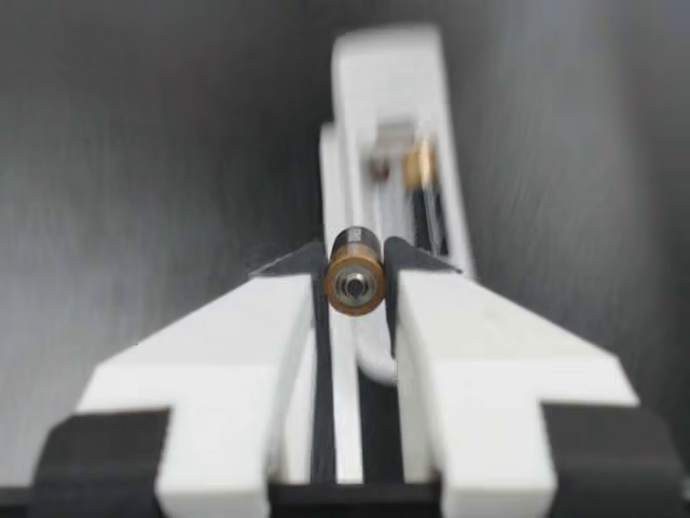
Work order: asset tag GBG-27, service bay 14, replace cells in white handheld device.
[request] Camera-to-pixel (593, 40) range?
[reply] Pixel (593, 40) sits about 12.1 inches away.
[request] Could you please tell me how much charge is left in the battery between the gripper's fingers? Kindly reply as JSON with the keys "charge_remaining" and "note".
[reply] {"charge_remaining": null, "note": "The remaining charge can't be told from a photo."}
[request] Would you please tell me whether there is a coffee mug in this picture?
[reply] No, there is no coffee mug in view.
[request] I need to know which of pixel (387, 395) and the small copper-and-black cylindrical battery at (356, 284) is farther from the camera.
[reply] My answer is pixel (387, 395).
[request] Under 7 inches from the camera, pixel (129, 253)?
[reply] no
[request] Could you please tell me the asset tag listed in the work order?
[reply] GBG-27
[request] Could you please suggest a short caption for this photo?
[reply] Gripper holding a small battery
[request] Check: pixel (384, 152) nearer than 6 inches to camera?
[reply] no
